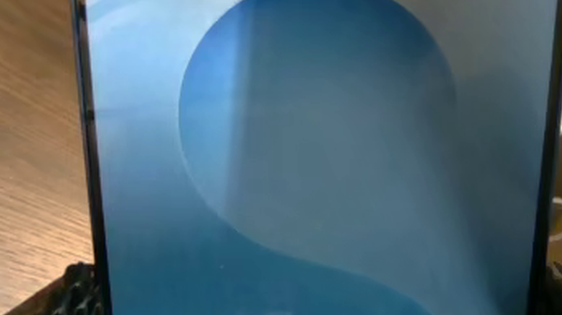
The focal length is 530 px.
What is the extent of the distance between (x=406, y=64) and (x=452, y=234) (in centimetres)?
2.9

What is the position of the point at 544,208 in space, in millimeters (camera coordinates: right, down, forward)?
(43, 8, 84)

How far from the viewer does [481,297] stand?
0.287ft

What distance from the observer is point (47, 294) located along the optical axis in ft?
0.28

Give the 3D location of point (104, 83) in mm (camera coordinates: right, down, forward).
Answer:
(-26, -11, 80)

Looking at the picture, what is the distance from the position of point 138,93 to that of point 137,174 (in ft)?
0.04

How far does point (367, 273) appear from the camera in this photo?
8.7 cm

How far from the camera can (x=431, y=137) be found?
0.264 ft

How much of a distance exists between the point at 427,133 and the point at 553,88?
20 mm

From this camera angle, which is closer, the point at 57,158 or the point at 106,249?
the point at 106,249

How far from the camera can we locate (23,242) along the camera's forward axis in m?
0.25

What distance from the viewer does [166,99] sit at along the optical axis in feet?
0.26

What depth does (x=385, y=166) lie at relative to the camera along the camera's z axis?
3.23 inches

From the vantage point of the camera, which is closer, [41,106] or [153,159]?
[153,159]

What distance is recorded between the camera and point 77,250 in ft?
0.89

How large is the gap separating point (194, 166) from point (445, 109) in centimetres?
4.0

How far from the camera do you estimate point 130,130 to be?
0.268 ft

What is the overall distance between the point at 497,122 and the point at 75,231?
23.3 cm

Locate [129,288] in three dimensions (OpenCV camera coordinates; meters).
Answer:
(-0.024, 0.021, 0.090)

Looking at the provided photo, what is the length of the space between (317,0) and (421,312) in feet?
0.18
